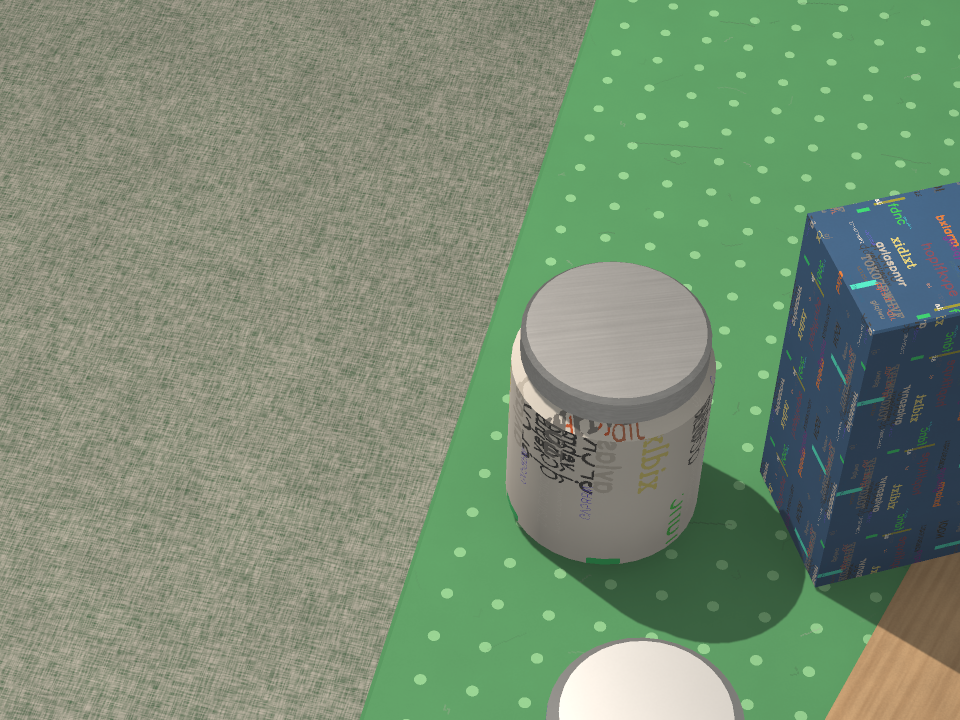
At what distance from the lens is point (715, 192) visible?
1069mm

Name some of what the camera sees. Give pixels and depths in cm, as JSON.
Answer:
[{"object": "jar", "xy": [609, 412], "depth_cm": 85.0}]

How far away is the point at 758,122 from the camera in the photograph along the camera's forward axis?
3.612ft

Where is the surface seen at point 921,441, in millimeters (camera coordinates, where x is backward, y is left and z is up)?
(-861, -170, -31)

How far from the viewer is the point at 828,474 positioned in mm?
876

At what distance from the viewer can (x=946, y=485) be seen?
0.89 meters

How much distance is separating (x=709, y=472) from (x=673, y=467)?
3.12 inches

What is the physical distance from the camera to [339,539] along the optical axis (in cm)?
200.2

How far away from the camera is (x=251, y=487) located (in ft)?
6.69

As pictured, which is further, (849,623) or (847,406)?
(849,623)

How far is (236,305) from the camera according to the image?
2.18 metres

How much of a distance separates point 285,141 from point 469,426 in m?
1.40

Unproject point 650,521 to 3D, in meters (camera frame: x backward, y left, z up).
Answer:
(-0.904, -0.069, -0.065)

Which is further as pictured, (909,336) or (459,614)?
(459,614)

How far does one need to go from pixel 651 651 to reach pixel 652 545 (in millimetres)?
165

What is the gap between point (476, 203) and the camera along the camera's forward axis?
2278 mm

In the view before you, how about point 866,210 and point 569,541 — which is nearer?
point 866,210

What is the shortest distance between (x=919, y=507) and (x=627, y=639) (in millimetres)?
188
